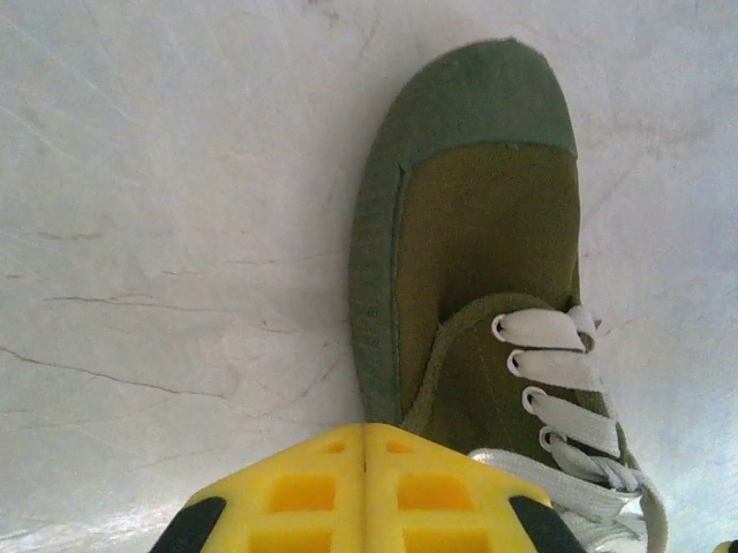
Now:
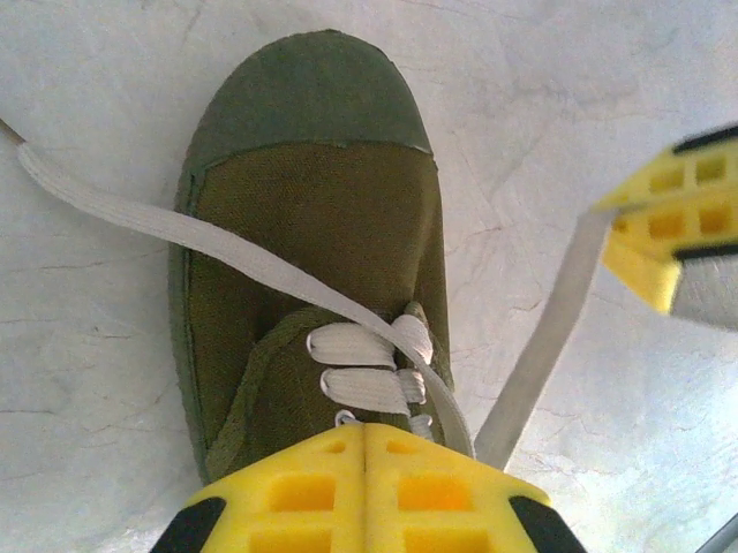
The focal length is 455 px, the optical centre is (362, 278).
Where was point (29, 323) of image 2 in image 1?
[214, 312]
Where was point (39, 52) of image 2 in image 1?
[248, 62]
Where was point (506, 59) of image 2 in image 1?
[609, 94]
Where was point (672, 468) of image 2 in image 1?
[705, 501]
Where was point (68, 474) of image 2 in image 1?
[230, 455]
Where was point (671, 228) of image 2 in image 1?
out of view
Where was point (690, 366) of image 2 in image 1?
[729, 403]
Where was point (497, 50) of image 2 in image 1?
[603, 85]
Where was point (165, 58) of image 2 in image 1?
[343, 73]
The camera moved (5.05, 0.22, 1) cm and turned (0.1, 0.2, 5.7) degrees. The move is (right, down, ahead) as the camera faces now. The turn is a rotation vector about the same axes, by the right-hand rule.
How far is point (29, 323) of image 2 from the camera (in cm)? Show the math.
In image 1: (214, 312)
Lens distortion: small
Without the rotation = (214, 312) rotated by (-0.1, -0.2, -5.7) degrees = (216, 327)
Shift in x = 216 − 29 = 187 px
Pixels from centre = 216 − 362 = -146 px
Depth = (focal length × move right − pixels from centre × move ahead) / shift = (455 × 5.05 − (-146) × 1) / 187 = (2297.75 − (-146)) / 187 = 2443.75 / 187 = 13.1 cm
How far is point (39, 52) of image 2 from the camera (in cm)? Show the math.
In image 1: (248, 62)
Lens distortion: small
Without the rotation = (248, 62) rotated by (-0.1, -0.2, -5.7) degrees = (226, 75)
Shift in x = 226 − 39 = 187 px
Pixels from centre = 226 − 362 = -136 px
Depth = (focal length × move right − pixels from centre × move ahead) / shift = (455 × 5.05 − (-136) × 1) / 187 = (2297.75 − (-136)) / 187 = 2433.75 / 187 = 13.0 cm
